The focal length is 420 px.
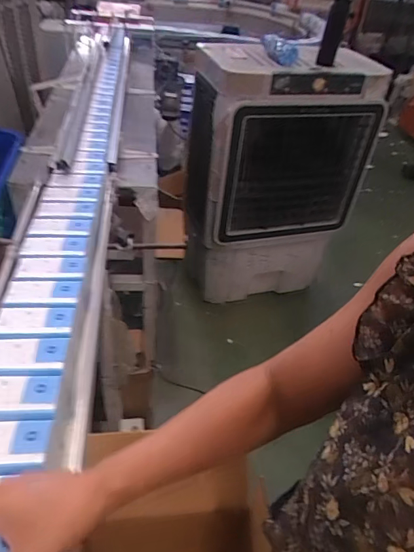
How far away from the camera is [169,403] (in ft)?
5.355

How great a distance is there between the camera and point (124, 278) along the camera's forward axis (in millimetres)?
1390

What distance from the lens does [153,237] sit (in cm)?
171.5

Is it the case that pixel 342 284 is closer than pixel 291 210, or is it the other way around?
pixel 291 210

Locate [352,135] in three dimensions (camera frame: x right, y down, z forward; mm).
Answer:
(555, -535, 1602)

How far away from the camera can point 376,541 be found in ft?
0.913

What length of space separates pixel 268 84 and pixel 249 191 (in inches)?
15.94

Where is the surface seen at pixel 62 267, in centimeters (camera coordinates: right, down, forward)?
(-26.2, -1.6, 76.2)

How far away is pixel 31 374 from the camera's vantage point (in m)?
0.594

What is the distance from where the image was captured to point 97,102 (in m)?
1.334

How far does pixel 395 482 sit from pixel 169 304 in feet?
5.830

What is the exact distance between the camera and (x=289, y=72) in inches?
55.20

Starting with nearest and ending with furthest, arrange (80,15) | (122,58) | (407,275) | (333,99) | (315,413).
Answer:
1. (407,275)
2. (315,413)
3. (333,99)
4. (122,58)
5. (80,15)

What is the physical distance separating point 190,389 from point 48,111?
117.0 centimetres

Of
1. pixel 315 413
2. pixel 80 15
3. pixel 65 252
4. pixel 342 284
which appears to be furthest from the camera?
pixel 342 284

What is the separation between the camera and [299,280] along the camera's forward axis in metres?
2.102

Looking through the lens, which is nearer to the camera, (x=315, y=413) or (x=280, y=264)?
(x=315, y=413)

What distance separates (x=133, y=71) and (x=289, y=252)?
103.8cm

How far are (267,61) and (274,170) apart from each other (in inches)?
14.82

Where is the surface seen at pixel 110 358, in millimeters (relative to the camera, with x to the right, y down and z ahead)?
(-255, 217, 1109)

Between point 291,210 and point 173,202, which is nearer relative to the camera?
point 291,210

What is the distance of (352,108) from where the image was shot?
4.973 ft

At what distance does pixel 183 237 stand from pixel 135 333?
0.525 m
